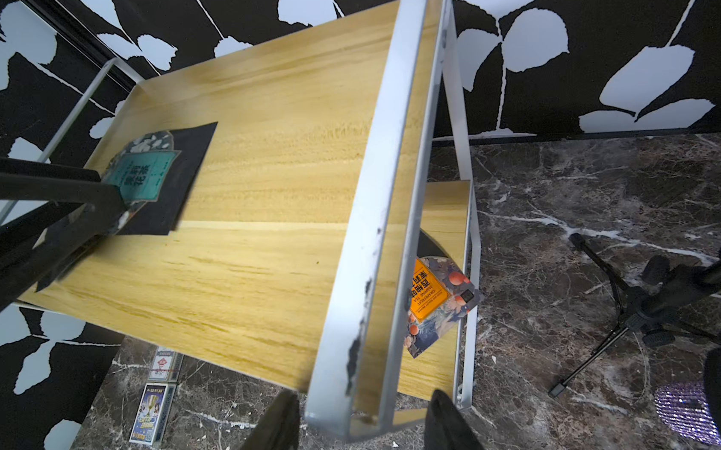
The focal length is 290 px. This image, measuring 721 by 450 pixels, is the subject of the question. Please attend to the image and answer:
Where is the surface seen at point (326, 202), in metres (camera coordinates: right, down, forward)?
(-0.015, -0.009, 0.126)

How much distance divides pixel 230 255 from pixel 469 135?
0.511 metres

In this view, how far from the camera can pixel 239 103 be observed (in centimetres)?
19.0

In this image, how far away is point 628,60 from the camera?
1.213 ft

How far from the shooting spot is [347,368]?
0.066m

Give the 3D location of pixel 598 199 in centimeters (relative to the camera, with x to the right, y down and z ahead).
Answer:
(32.6, -3.2, 39.9)

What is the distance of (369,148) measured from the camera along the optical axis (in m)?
0.094

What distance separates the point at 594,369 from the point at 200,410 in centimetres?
58.4

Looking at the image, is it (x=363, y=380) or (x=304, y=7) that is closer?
(x=363, y=380)

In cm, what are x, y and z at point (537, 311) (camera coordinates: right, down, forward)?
(22.7, 10.4, 36.8)

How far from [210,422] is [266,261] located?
1.621 ft

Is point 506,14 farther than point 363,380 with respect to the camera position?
Yes

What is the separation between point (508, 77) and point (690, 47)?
0.605 ft

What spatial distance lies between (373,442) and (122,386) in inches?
21.36

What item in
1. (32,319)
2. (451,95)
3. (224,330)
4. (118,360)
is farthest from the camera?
(118,360)

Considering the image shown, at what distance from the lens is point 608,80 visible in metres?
0.394

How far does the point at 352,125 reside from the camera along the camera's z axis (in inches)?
5.53

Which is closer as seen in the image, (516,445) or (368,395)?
(368,395)

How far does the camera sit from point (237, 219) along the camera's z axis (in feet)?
0.468

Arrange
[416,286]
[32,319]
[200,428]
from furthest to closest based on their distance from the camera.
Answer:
[32,319] > [200,428] > [416,286]

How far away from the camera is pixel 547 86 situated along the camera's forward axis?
426 mm

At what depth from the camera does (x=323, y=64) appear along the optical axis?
0.172 meters

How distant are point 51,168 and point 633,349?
1.774 ft
